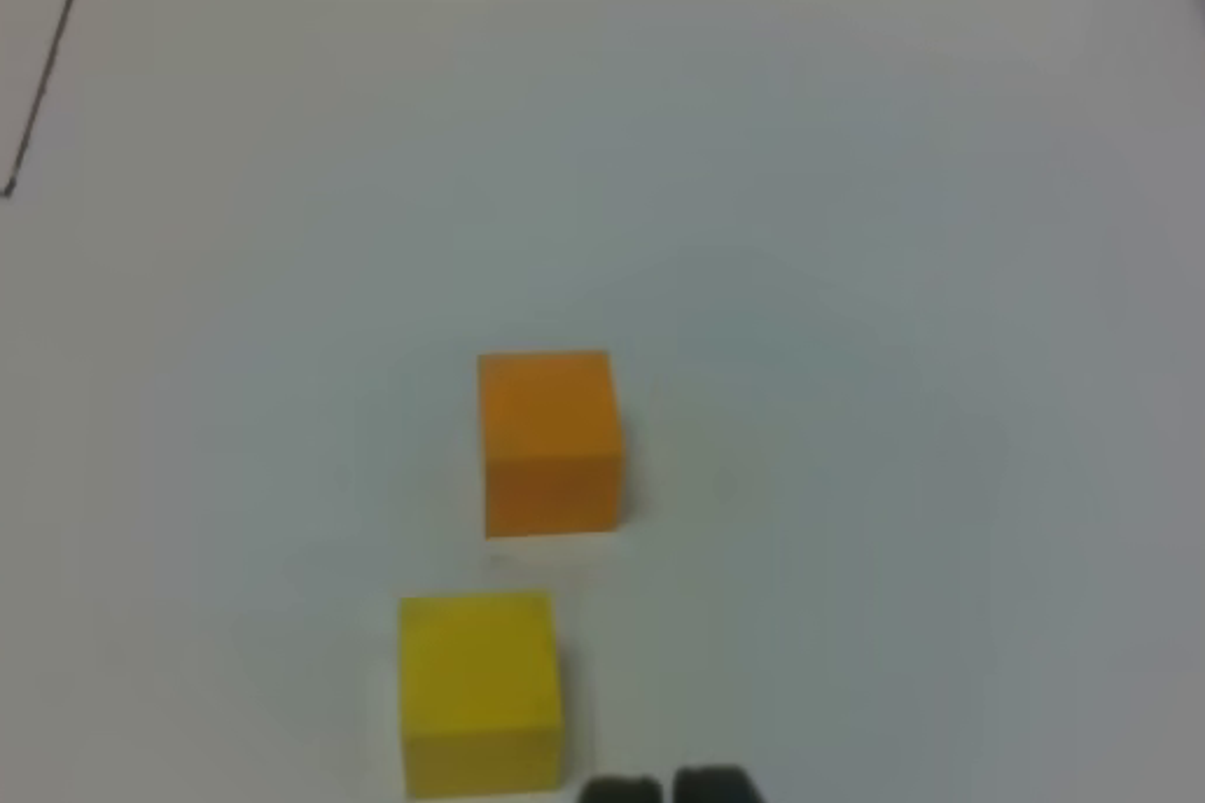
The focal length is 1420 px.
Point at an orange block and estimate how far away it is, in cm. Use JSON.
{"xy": [547, 405], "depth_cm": 41.9}
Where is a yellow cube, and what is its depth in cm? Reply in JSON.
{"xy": [479, 678], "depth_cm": 36.0}
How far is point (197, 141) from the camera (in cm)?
53.8
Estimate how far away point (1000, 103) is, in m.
0.597
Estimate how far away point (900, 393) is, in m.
0.489
